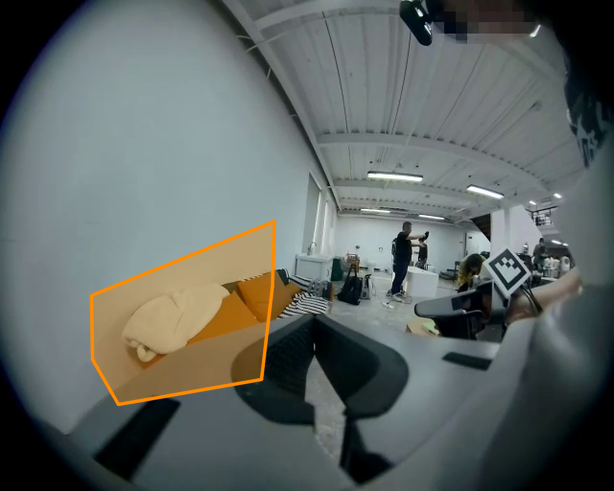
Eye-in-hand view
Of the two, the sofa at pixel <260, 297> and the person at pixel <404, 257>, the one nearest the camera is the sofa.
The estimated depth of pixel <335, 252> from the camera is 485 cm.
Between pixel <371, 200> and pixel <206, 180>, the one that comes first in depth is pixel <206, 180>.
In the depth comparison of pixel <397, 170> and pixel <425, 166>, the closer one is pixel <425, 166>.
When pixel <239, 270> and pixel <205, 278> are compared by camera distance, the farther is pixel <239, 270>.
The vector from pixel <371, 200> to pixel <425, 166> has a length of 208 cm.
